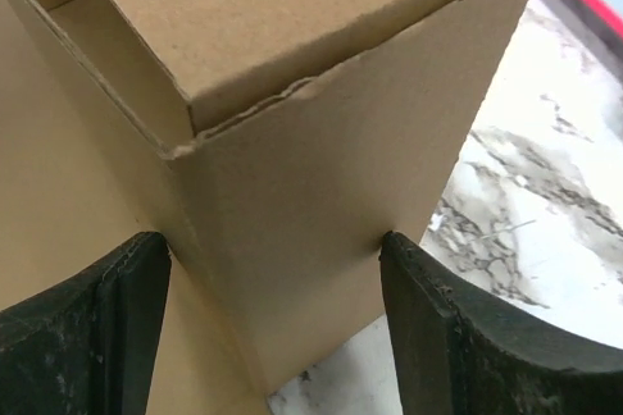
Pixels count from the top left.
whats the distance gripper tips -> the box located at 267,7 0.084 m
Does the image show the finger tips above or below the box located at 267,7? below
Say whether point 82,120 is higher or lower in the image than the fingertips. higher
